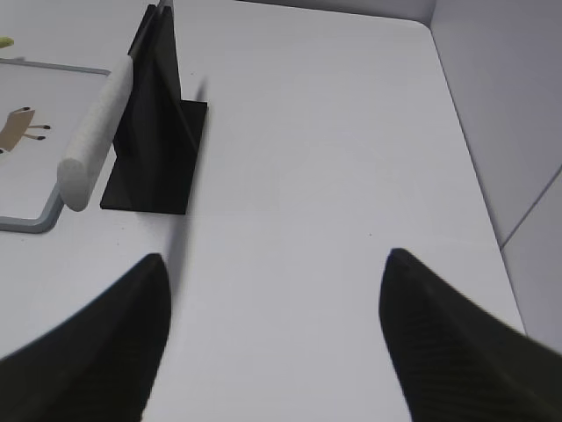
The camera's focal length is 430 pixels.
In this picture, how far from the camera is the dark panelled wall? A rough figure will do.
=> I can't spot any dark panelled wall.
